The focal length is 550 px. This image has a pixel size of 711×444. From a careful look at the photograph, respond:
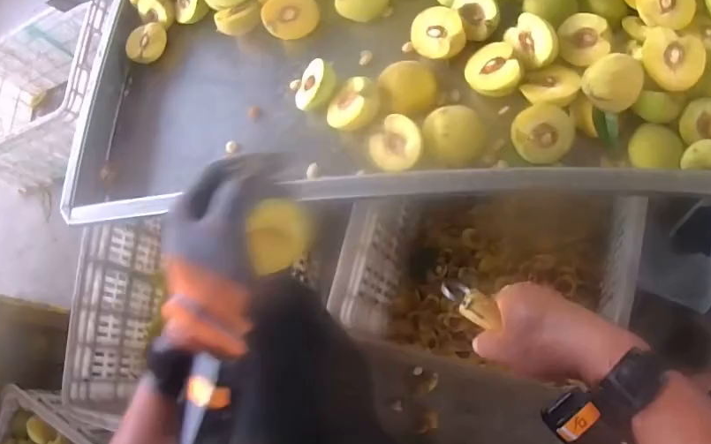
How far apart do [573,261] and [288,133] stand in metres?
0.50

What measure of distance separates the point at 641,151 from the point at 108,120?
649 millimetres

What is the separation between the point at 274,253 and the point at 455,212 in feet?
1.95

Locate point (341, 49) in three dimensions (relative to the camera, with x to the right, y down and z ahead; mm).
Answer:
(-18, -216, 659)

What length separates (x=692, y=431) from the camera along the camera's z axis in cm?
30.2

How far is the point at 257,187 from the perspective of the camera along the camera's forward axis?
1.247 feet

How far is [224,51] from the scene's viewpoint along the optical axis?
700 millimetres

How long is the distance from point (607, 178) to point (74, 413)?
81.5cm

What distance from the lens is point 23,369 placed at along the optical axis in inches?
37.55

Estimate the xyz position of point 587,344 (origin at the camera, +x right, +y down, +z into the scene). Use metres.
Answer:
(0.176, 0.088, 0.379)

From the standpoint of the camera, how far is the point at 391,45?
0.64 metres

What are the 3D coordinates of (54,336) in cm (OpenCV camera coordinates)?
(-65.7, 22.7, 104.0)

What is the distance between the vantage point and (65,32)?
119.0 centimetres

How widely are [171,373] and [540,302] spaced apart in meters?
0.29

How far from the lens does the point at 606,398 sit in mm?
347

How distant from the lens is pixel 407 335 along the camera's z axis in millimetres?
877

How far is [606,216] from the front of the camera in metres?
0.90
